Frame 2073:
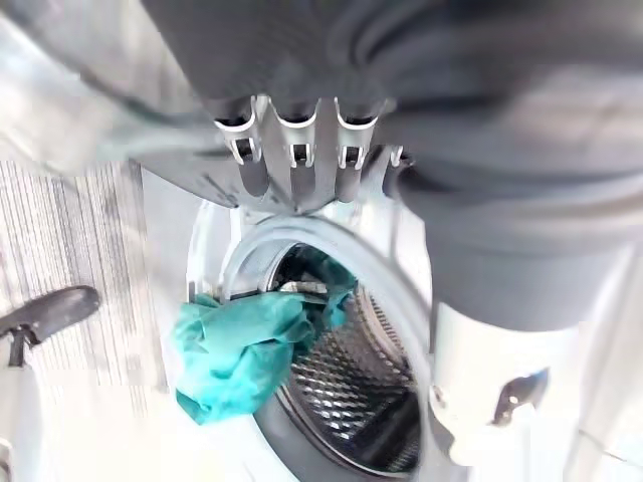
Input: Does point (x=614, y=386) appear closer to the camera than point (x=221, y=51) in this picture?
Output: Nope.
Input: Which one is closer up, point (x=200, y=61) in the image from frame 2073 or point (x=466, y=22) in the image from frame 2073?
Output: Point (x=466, y=22) in the image from frame 2073.
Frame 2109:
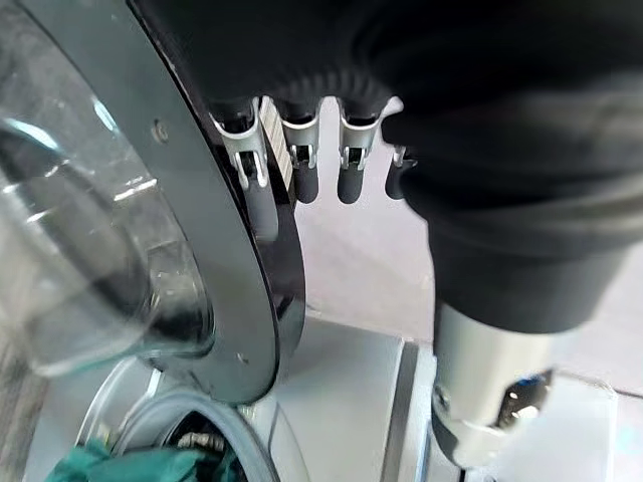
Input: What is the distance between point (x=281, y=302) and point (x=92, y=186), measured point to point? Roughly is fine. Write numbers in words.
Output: Fourteen centimetres.
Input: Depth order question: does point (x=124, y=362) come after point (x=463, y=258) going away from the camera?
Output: Yep.
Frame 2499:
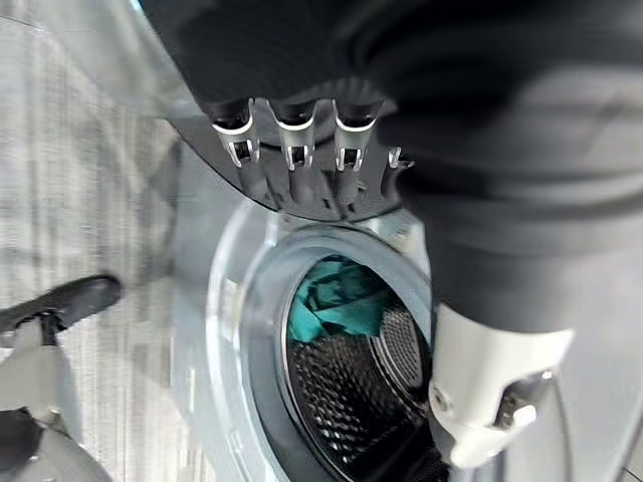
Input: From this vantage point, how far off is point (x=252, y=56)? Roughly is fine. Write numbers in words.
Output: Seven centimetres.
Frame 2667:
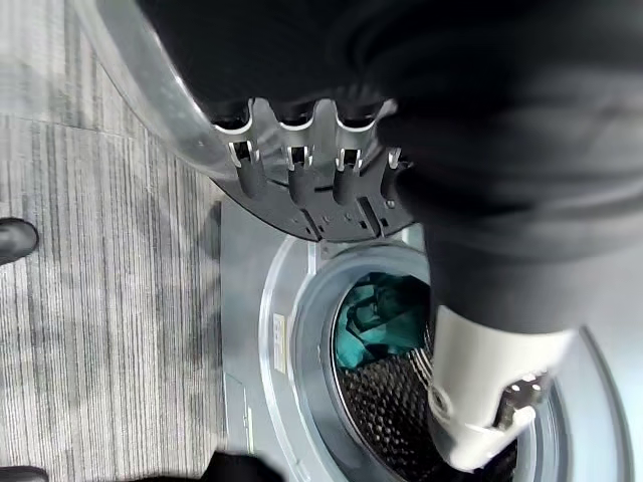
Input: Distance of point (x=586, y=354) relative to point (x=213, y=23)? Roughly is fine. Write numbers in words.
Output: Twenty-nine centimetres.
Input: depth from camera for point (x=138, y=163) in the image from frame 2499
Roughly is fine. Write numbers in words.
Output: Fifty-two centimetres.
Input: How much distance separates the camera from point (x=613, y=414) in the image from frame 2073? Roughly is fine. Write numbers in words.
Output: Seventeen centimetres.
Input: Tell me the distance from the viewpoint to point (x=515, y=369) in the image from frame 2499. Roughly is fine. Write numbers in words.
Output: Eight centimetres.
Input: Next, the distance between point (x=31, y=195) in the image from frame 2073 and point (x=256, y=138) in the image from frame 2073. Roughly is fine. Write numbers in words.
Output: Fifty-one centimetres.
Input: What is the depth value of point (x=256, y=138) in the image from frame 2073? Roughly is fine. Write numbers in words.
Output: Thirteen centimetres.
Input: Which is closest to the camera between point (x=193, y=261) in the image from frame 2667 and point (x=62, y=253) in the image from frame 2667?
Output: Point (x=62, y=253) in the image from frame 2667.
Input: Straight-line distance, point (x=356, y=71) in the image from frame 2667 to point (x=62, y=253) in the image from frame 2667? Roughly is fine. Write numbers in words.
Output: Fifty-nine centimetres.
